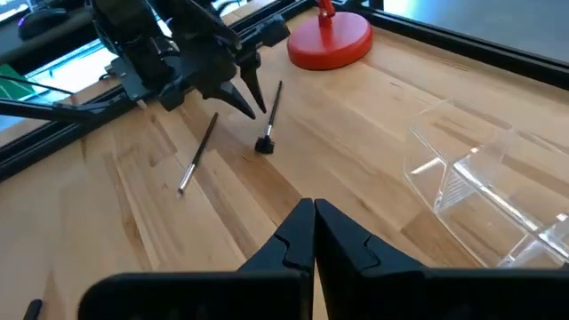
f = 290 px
The camera sees pixel (61,230) at a depth of 37.2 centimetres.
The distance between the lens and pixel (384,107) is 38.6 centimetres.
As the crow flies, pixel (533,54) to pixel (484,132) is 13.6 centimetres.
In camera coordinates, pixel (54,143) has a depth of 48.2 centimetres.
The distance between the lens and pixel (198,265) is 29.9 centimetres.
Comparing how far pixel (484,132) and pixel (469,273) are from the camera, the farther is pixel (484,132).
